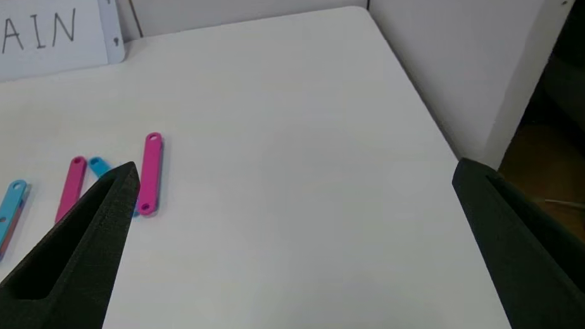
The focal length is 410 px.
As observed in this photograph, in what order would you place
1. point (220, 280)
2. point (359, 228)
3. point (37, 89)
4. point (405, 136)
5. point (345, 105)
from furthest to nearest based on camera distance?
1. point (37, 89)
2. point (345, 105)
3. point (405, 136)
4. point (359, 228)
5. point (220, 280)

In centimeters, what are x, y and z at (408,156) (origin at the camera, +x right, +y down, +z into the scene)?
(13.0, -0.8, 47.7)

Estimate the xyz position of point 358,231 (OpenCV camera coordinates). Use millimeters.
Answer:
(64, 66, 406)

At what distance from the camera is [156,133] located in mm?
515

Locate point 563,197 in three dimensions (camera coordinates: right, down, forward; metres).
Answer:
(0.847, 0.105, 1.341)

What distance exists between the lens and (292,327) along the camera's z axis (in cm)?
34.1

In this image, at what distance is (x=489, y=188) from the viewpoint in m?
0.11

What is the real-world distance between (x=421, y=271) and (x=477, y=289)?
46 mm

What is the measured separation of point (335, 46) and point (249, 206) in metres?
0.33

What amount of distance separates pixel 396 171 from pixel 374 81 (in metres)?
0.17

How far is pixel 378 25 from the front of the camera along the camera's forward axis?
2.344 feet

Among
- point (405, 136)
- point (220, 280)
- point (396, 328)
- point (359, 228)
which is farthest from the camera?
point (405, 136)

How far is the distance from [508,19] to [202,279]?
1.217 feet

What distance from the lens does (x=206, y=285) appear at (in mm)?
373

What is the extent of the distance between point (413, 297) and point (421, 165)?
6.43 inches

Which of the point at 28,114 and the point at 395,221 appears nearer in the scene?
the point at 395,221

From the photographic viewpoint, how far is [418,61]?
593 mm

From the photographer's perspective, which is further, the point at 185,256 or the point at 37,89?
the point at 37,89

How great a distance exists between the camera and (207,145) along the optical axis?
0.51 meters

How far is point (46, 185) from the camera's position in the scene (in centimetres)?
47.6

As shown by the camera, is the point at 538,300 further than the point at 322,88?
No

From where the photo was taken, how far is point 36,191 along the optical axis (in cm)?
47.0

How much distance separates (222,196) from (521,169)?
1304 mm
